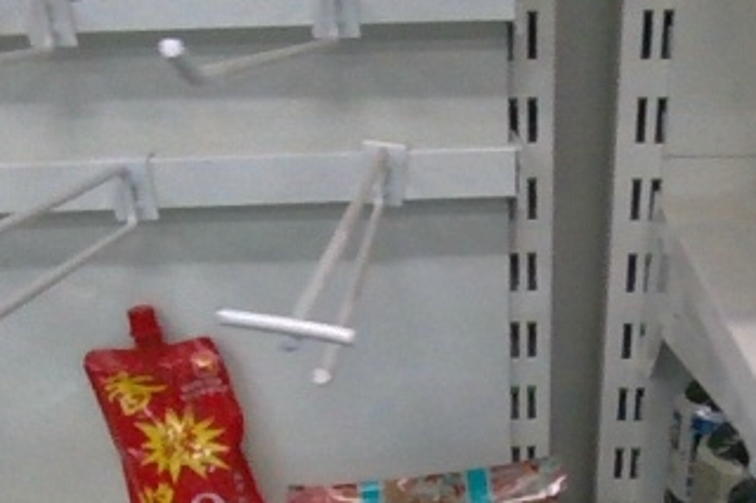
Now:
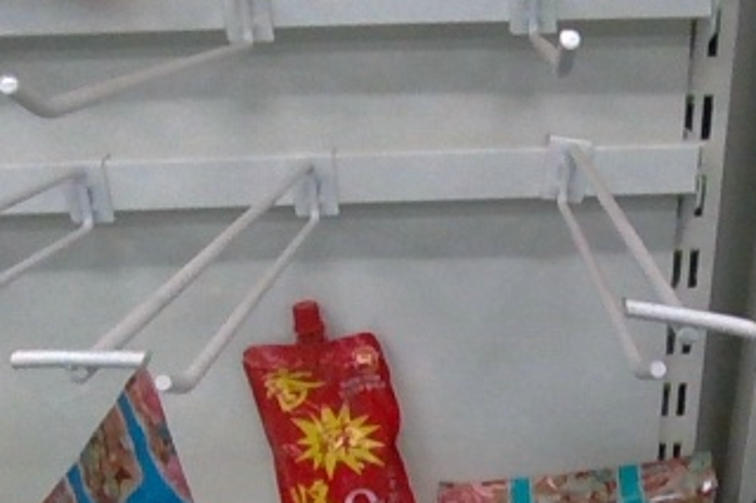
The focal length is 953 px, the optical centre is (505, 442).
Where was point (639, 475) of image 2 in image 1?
[487, 479]
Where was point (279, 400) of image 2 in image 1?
[121, 404]
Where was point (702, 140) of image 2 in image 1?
[527, 143]
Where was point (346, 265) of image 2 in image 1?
[179, 270]
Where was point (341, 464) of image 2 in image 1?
[185, 467]
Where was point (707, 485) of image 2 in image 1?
[555, 488]
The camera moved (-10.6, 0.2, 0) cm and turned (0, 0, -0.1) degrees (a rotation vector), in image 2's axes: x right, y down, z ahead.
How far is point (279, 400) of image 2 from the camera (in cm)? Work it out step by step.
Same point in image 1: (121, 404)
Lens distortion: small
Corrected for the turn = (121, 404) rotated by (0, 0, 0.1) degrees = (121, 403)
Parallax in x = 121 - 279 = -158 px
Pixels from centre = 121 - 505 = -384 px
Depth = (focal length * move right - pixels from centre * move ahead) / parallax = (953 * (-10.6) - (-384) * 0) / (-158) = (-10101.8 - 0) / (-158) = -10101.8 / (-158) = 63.9 cm
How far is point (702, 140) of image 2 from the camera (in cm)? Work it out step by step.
Same point in image 1: (527, 143)
Lens distortion: small
Corrected for the turn = (527, 143) rotated by (0, 0, 0.1) degrees = (528, 143)
Parallax in x = 528 - 702 = -174 px
Pixels from centre = 528 - 505 = 23 px
Depth = (focal length * move right - pixels from centre * move ahead) / parallax = (953 * (-10.6) - 23 * 0) / (-174) = (-10101.8 - 0) / (-174) = -10101.8 / (-174) = 58.1 cm
